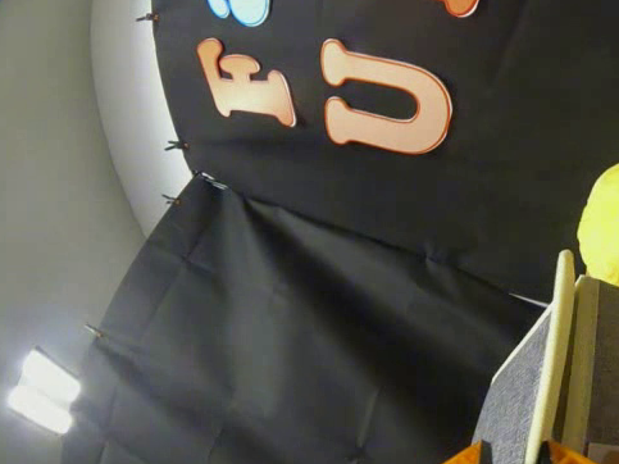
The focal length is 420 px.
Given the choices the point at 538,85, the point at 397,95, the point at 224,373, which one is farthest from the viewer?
the point at 224,373

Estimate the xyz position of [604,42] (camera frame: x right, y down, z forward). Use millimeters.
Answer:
(412, -368, 483)

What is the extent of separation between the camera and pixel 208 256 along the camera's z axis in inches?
52.19

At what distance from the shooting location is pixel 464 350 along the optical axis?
0.972 metres

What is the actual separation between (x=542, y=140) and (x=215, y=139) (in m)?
0.981

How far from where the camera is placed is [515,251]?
38.93 inches

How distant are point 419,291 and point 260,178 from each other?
25.55 inches

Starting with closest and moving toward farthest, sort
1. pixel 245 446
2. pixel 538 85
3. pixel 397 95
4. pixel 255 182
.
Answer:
pixel 538 85 < pixel 397 95 < pixel 245 446 < pixel 255 182

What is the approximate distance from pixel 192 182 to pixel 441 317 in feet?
3.447

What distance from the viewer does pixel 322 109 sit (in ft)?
3.178

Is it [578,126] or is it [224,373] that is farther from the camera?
[224,373]

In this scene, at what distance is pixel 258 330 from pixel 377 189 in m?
0.537

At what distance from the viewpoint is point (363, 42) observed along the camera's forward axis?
2.492ft

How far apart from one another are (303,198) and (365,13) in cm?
70.8

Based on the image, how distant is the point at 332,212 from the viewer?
4.218 ft

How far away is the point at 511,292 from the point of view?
1129mm

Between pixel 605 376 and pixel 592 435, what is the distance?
34 millimetres

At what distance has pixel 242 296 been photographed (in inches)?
47.59

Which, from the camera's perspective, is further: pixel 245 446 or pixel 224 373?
pixel 224 373

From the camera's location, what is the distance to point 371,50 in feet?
2.511

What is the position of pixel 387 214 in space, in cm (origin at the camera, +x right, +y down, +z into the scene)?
(21.5, -5.4, 115.2)

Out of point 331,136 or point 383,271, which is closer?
point 331,136

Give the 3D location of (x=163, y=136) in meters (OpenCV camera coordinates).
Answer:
(-0.598, -0.402, 1.510)
